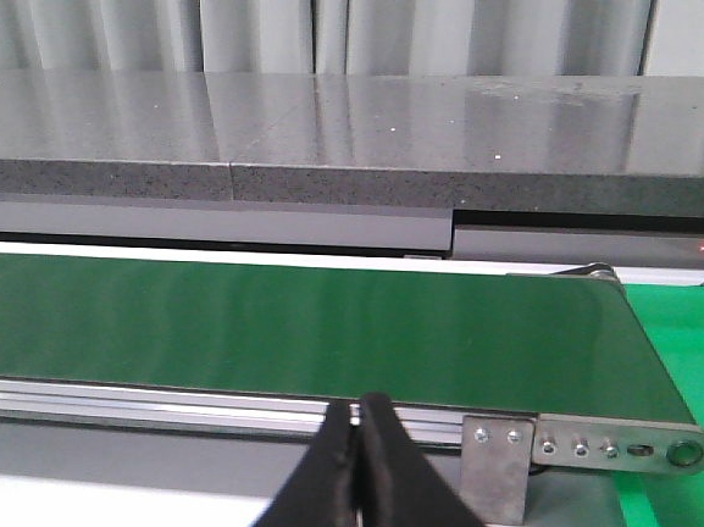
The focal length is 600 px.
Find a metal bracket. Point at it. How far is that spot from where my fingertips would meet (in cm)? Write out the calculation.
Where the fingertips would meet: pixel (367, 443), depth ≈ 11.7 cm
Metal bracket: pixel (495, 442), depth ≈ 29.8 cm
Forward = object depth − fingertip depth = 29.8 − 11.7 = 18.1 cm
Right of the fingertips ≈ 6.8 cm
Down from the fingertips ≈ 4.9 cm
Distance = √(forward² + right² + down²) = √(18.1² + 6.8² + 4.9²) = 19.9 cm
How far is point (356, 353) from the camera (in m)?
0.34
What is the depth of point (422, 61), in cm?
114.9
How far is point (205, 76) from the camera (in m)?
1.10
